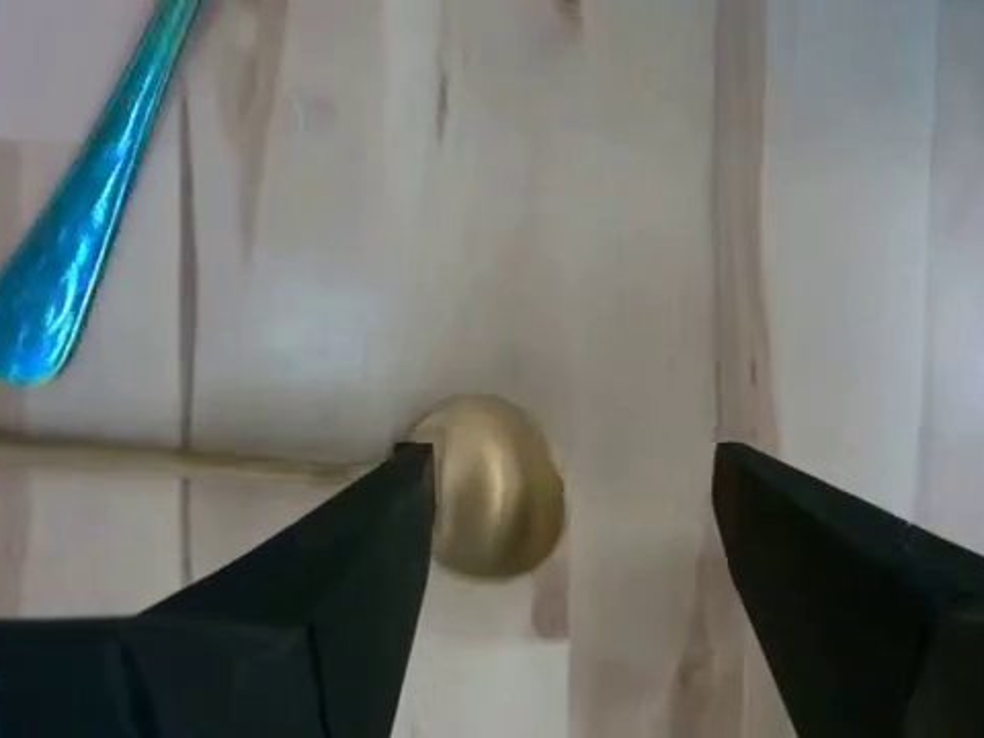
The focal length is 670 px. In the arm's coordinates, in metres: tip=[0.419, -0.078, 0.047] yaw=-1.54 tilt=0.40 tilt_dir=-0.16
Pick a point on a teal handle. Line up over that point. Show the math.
Teal handle: at (31, 314)
Where the gripper would land: (556, 449)
Gap right in the picture: about -0.112 m
Gap up in the picture: about 0.028 m
Picture right, in the arm's axes = (cos(yaw), sin(yaw)) = (cos(-1.54), sin(-1.54)) = (0.031, -1.000)
Picture up, in the arm's axes = (-sin(yaw), cos(yaw)) = (1.000, 0.031)
Move = gap right * picture right + gap up * picture up = -0.112 * (0.031, -1.000) + 0.028 * (1.000, 0.031) = (0.025, 0.113) m
Target = tip + move = (0.419, -0.078) + (0.025, 0.113) = (0.444, 0.035) m
Length of the move = sqrt(0.025^2 + 0.113^2) = 0.116 m
Already lined up (within 0.02 m)? 0.116 >= 0.02, so no
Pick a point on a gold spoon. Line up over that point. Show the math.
Gold spoon: at (501, 513)
Where the gripper would land: (556, 449)
Gap right in the picture: about -0.013 m
Gap up in the picture: about -0.013 m
Picture right, in the arm's axes = (cos(yaw), sin(yaw)) = (cos(-1.54), sin(-1.54)) = (0.031, -1.000)
Picture up, in the arm's axes = (-sin(yaw), cos(yaw)) = (1.000, 0.031)
Move = gap right * picture right + gap up * picture up = -0.013 * (0.031, -1.000) + (-0.013) * (1.000, 0.031) = (-0.013, 0.013) m
Target = tip + move = (0.419, -0.078) + (-0.013, 0.013) = (0.406, -0.065) m
Length of the move = sqrt((-0.013)^2 + 0.013^2) = 0.018 m
Already lined up (within 0.02 m)? 0.018 < 0.02, so yes
